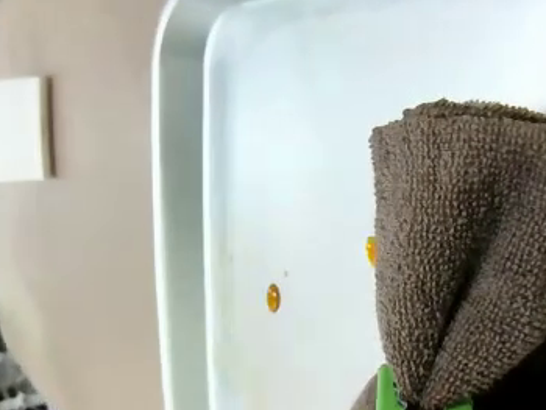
**Question:** Which is at a greater distance from the camera, the surface at (181, 72) or the surface at (108, 301)?
**Answer:** surface at (108, 301)

**Question:** Where along the depth axis is the surface at (209, 178), counting from the camera (mm)? Just the number.
**Answer:** 319

**Question:** Depth of the surface at (95, 370) minus depth of the surface at (187, 156) (mm)? Just the number.
**Answer:** 206

